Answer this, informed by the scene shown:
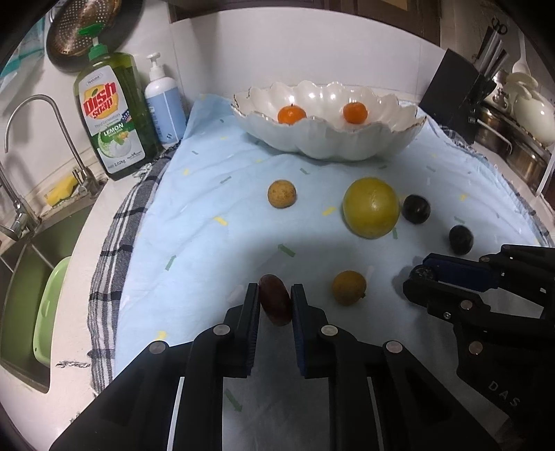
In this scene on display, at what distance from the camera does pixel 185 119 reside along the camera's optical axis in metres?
0.320

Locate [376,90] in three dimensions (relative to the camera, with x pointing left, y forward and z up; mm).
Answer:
(-247, 388, 356)

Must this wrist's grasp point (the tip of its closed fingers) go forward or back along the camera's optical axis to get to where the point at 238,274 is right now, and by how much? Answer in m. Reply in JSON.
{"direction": "forward", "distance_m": 0.021}

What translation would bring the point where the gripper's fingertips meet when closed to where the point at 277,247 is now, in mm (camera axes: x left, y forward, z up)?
(-2, 36, 26)

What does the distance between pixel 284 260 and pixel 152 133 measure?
1.039ft

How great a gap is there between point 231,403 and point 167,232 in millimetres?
155

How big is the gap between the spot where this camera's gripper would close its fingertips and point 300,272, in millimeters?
29

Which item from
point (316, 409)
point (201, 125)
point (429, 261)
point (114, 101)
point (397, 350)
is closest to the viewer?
point (397, 350)

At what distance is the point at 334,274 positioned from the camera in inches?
5.78

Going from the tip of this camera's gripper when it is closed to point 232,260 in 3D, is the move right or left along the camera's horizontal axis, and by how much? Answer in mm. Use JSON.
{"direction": "left", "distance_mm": 32}

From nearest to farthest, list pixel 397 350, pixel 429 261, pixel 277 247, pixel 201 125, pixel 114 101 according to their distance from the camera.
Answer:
1. pixel 397 350
2. pixel 429 261
3. pixel 277 247
4. pixel 114 101
5. pixel 201 125

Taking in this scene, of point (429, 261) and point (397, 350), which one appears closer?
point (397, 350)

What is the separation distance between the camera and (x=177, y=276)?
5.95 inches

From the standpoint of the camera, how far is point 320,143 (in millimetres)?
198

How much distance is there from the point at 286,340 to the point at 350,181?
0.173m

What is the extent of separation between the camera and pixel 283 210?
0.194m

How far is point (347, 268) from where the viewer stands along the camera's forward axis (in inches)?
5.87

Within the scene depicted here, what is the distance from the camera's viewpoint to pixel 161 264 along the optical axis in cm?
15.9

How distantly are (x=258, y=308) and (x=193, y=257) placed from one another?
8.4 cm

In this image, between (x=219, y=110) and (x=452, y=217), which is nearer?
(x=452, y=217)

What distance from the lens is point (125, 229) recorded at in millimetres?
196

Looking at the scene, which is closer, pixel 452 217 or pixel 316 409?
pixel 316 409

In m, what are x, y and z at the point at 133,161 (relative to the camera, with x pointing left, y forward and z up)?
(0.235, 0.281, 0.124)

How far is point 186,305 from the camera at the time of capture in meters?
0.135

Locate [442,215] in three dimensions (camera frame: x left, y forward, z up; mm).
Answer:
(-177, 175, 22)

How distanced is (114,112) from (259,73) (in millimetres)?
274
